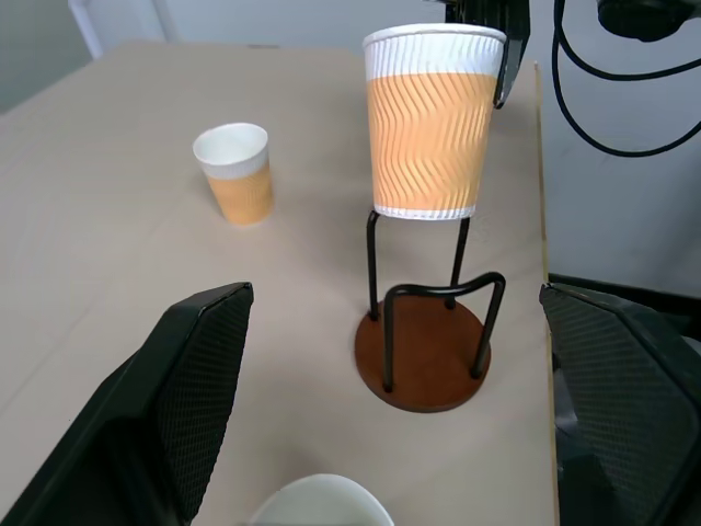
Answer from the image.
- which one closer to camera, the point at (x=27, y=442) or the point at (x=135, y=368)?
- The point at (x=135, y=368)
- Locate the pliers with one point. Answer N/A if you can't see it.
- N/A
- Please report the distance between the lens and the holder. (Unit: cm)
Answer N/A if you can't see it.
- Approx. 33 centimeters
